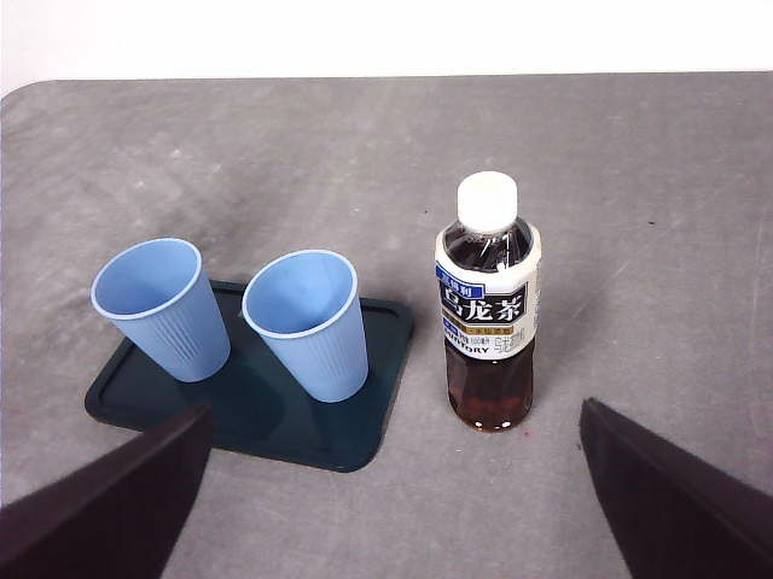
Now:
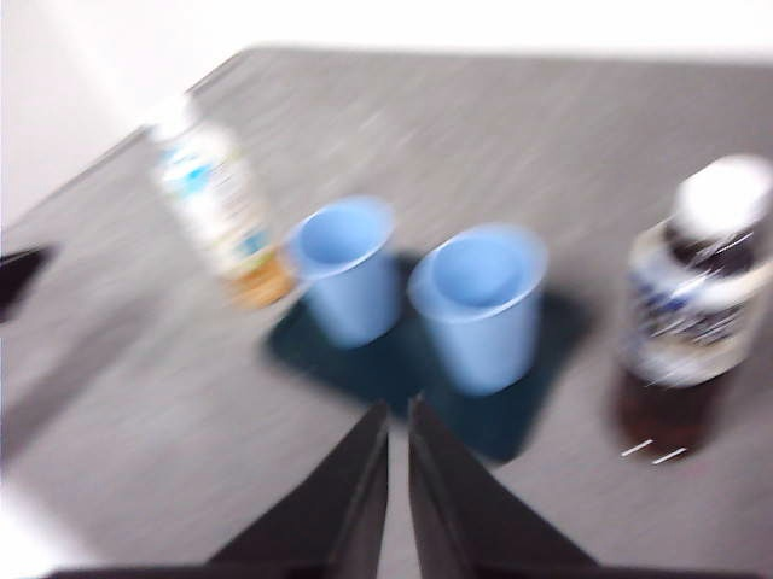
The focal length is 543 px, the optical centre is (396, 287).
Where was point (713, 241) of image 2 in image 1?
[490, 235]
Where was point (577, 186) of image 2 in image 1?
[390, 198]
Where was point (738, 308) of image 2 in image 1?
[522, 288]
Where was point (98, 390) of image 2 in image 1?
out of view
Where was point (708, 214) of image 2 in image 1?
[478, 213]
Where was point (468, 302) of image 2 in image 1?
[300, 322]
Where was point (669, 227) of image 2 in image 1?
[458, 226]
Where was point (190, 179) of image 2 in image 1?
out of view
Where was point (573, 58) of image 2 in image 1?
[370, 79]
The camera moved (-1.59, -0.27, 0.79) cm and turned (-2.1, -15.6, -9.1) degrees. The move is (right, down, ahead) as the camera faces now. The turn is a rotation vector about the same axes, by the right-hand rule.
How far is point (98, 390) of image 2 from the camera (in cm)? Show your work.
Match in image 1: out of view, so can't triangulate
Depth by eye ≈ 53.4 cm
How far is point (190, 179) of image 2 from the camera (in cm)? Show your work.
Match in image 1: out of view, so can't triangulate
Depth by eye ≈ 42.5 cm
